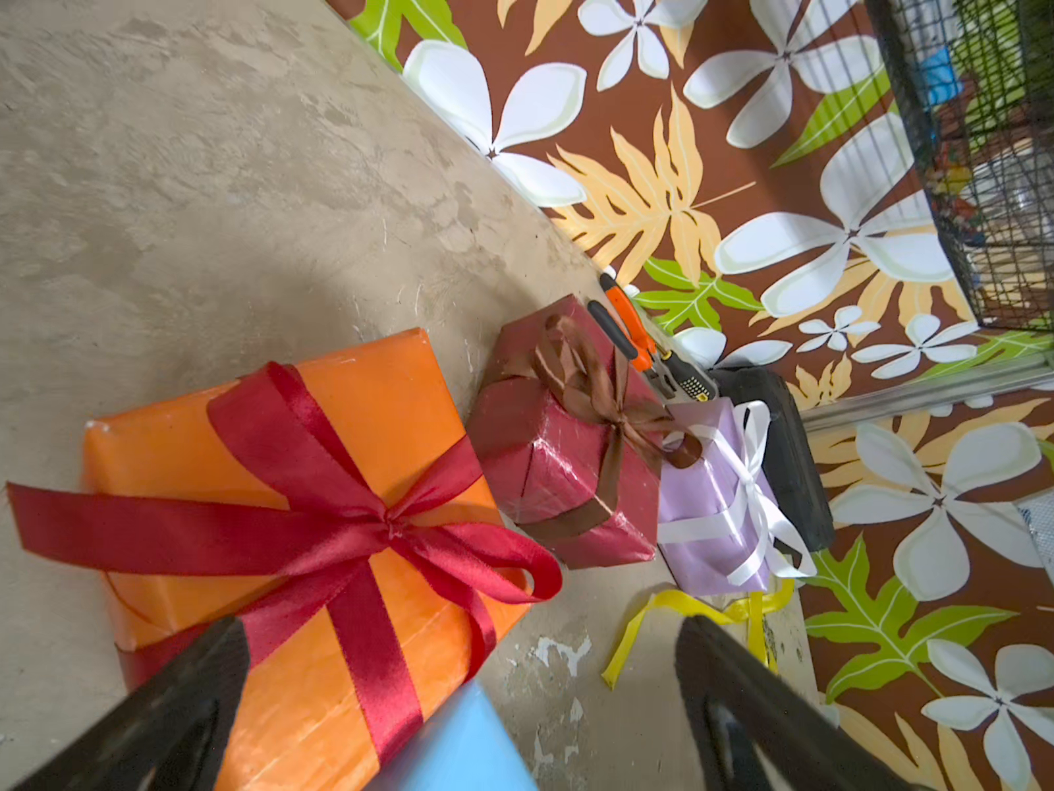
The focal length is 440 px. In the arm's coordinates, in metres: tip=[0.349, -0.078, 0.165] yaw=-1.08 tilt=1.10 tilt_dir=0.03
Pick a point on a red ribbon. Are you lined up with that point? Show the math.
Red ribbon: pixel (316, 542)
Where the gripper would land if lowered vertically: (322, 635)
Error right in the picture ~ -0.011 m
Error up in the picture ~ 0.025 m
Picture right, in the arm's axes = (cos(yaw), sin(yaw)) = (cos(-1.08), sin(-1.08)) = (0.471, -0.882)
Picture up, in the arm's axes = (-sin(yaw), cos(yaw)) = (0.882, 0.471)
Move = error right * picture right + error up * picture up = -0.011 * (0.471, -0.882) + 0.025 * (0.882, 0.471) = (0.017, 0.021) m
New position = tip + move = (0.349, -0.078) + (0.017, 0.021) = (0.366, -0.057) m
Length of the move = sqrt(0.017**2 + 0.021**2) = 0.027 m
Lined up (within 0.02 m)? 0.027 >= 0.02, so no
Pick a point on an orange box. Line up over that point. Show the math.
Orange box: pixel (377, 385)
Where the gripper would land if lowered vertically: (322, 635)
Error right in the picture ~ 0.009 m
Error up in the picture ~ 0.086 m
Picture right, in the arm's axes = (cos(yaw), sin(yaw)) = (cos(-1.08), sin(-1.08)) = (0.471, -0.882)
Picture up, in the arm's axes = (-sin(yaw), cos(yaw)) = (0.882, 0.471)
Move = error right * picture right + error up * picture up = 0.009 * (0.471, -0.882) + 0.086 * (0.882, 0.471) = (0.080, 0.033) m
New position = tip + move = (0.349, -0.078) + (0.080, 0.033) = (0.429, -0.045) m
Length of the move = sqrt(0.080**2 + 0.033**2) = 0.087 m
Lined up before moving (within 0.02 m)? 0.087 >= 0.02, so no
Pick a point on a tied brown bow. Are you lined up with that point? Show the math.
Tied brown bow: pixel (562, 360)
Where the gripper would land if lowered vertically: (322, 635)
Error right in the picture ~ 0.129 m
Error up in the picture ~ 0.139 m
Picture right, in the arm's axes = (cos(yaw), sin(yaw)) = (cos(-1.08), sin(-1.08)) = (0.471, -0.882)
Picture up, in the arm's axes = (-sin(yaw), cos(yaw)) = (0.882, 0.471)
Move = error right * picture right + error up * picture up = 0.129 * (0.471, -0.882) + 0.139 * (0.882, 0.471) = (0.183, -0.048) m
New position = tip + move = (0.349, -0.078) + (0.183, -0.048) = (0.532, -0.126) m
Length of the move = sqrt(0.183**2 + (-0.048)**2) = 0.189 m
Lined up (within 0.02 m)? 0.189 >= 0.02, so no
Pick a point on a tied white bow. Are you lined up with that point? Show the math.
Tied white bow: pixel (751, 501)
Where the gripper would land if lowered vertically: (322, 635)
Error right in the picture ~ 0.405 m
Error up in the picture ~ 0.098 m
Picture right, in the arm's axes = (cos(yaw), sin(yaw)) = (cos(-1.08), sin(-1.08)) = (0.471, -0.882)
Picture up, in the arm's axes = (-sin(yaw), cos(yaw)) = (0.882, 0.471)
Move = error right * picture right + error up * picture up = 0.405 * (0.471, -0.882) + 0.098 * (0.882, 0.471) = (0.277, -0.311) m
New position = tip + move = (0.349, -0.078) + (0.277, -0.311) = (0.626, -0.389) m
Length of the move = sqrt(0.277**2 + (-0.311)**2) = 0.416 m
Lined up (within 0.02 m)? 0.416 >= 0.02, so no
